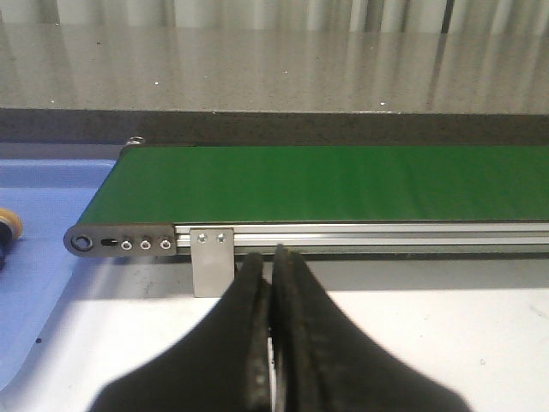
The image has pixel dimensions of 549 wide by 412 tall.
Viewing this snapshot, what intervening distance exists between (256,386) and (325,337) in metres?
0.015

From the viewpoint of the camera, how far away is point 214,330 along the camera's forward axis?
7.7 cm

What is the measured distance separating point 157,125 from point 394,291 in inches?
12.55

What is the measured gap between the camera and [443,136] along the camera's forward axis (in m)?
0.516

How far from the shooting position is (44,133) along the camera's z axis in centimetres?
49.6

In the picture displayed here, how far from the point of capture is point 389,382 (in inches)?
2.41

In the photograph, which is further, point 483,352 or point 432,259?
point 432,259

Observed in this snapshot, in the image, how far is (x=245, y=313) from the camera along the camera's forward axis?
0.279 ft

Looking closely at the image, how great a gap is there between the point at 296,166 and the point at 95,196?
0.612ft

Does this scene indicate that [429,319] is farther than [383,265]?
No

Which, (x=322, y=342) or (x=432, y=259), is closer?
(x=322, y=342)

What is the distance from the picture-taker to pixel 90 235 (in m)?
0.320

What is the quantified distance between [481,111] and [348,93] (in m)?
0.165

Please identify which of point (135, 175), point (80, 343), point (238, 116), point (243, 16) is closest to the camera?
point (80, 343)

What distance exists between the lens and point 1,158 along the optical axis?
1.667 ft

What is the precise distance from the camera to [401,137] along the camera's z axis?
515mm

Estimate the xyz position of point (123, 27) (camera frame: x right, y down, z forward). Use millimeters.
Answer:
(-372, -393, 1043)

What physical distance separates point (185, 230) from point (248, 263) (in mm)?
218

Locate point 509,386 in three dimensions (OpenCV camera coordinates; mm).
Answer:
(161, 137, 291)

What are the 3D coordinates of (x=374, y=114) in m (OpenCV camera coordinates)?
(0.118, -0.086, 0.500)

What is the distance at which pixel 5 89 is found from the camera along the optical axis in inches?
21.31

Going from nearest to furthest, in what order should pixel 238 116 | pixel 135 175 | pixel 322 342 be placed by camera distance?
pixel 322 342
pixel 135 175
pixel 238 116

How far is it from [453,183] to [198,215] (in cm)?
23.5
